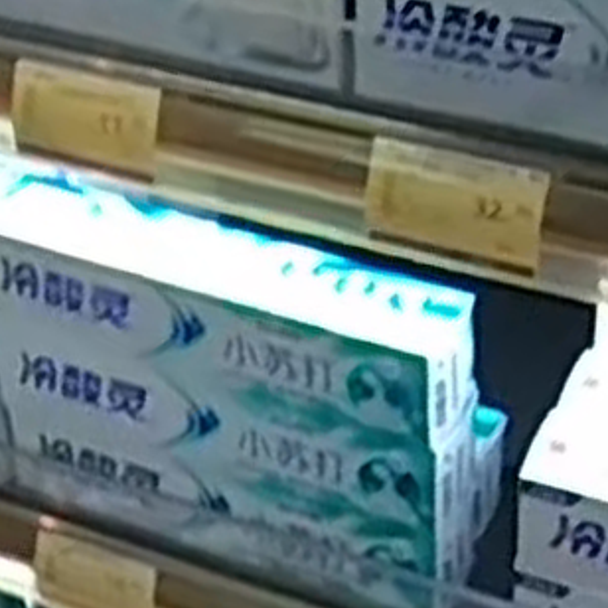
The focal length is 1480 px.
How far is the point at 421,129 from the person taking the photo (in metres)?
0.522

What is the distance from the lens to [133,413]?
0.697 m

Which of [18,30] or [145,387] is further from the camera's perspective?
[145,387]

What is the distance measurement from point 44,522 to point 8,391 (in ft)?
0.240

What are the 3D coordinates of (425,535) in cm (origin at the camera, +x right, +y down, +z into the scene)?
(5.3, 10.0, 64.7)

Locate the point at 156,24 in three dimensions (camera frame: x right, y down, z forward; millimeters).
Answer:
(-56, -106, 562)

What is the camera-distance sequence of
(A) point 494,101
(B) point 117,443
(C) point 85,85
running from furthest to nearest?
(B) point 117,443 > (C) point 85,85 > (A) point 494,101

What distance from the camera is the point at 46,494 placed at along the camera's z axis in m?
0.757

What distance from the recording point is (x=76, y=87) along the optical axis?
576 millimetres

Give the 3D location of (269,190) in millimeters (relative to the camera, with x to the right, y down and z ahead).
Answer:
(-13, -42, 557)

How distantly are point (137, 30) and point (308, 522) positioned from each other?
241 millimetres

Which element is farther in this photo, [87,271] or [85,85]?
[87,271]

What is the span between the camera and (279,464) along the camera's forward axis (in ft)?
2.192

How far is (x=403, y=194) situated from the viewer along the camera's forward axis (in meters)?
0.527

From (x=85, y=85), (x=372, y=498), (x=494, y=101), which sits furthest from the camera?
(x=372, y=498)

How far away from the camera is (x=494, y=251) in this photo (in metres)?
0.514

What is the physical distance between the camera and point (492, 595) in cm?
64.7

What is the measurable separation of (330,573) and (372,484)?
0.065 meters

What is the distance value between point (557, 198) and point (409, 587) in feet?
0.768

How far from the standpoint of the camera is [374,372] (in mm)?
602

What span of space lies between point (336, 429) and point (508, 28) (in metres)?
0.211

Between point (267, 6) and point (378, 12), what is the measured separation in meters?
0.044
